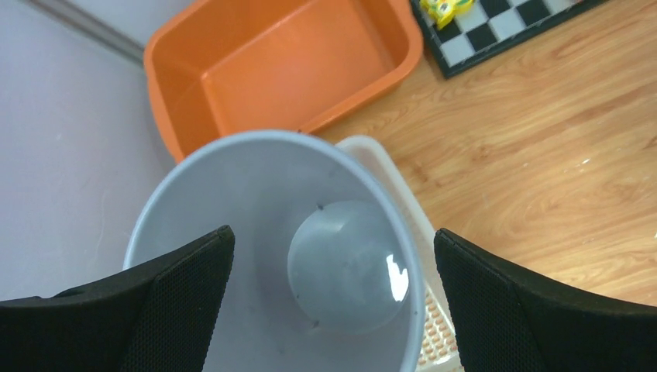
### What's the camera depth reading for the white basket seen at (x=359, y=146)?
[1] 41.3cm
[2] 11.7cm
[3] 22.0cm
1

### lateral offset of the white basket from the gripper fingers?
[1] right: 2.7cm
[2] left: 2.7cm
1

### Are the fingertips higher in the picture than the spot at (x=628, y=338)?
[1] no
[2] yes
2

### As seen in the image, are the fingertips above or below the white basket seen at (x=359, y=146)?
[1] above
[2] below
2

